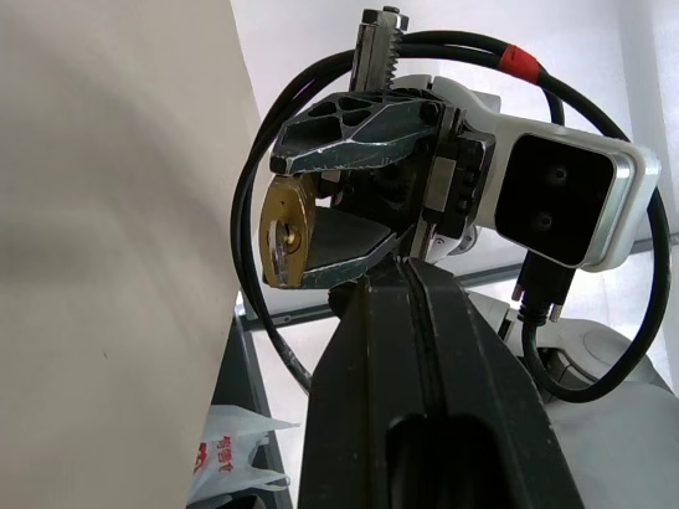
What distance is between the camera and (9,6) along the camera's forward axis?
0.194 m

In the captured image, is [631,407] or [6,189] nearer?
[6,189]

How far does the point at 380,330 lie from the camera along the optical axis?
7.0cm

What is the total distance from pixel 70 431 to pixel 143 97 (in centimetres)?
21.2

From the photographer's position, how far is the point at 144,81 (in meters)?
0.318

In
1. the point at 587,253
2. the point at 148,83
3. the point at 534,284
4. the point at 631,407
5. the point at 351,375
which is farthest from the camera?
the point at 148,83

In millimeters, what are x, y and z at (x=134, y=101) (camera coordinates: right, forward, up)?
(-124, 297, 93)

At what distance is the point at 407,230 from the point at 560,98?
0.070 m

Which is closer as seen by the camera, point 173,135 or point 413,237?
point 413,237

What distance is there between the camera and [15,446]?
0.156m

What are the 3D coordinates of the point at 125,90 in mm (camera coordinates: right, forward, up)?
(-126, 289, 97)

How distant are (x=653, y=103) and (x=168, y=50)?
34.63 inches

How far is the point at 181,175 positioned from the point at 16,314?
0.656ft

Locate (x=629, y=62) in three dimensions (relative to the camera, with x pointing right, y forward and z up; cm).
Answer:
(52.3, 84.2, 34.6)

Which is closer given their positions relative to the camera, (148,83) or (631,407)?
(631,407)

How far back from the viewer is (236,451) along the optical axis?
36.87 inches

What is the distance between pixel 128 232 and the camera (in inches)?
10.12

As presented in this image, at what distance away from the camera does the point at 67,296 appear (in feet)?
0.647

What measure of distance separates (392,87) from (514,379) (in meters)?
0.131

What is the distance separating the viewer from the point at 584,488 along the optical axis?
0.684 ft

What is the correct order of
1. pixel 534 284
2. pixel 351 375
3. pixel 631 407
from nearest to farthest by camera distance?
pixel 351 375
pixel 534 284
pixel 631 407

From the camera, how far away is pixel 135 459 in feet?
0.726

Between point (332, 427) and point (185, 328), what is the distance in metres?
0.265
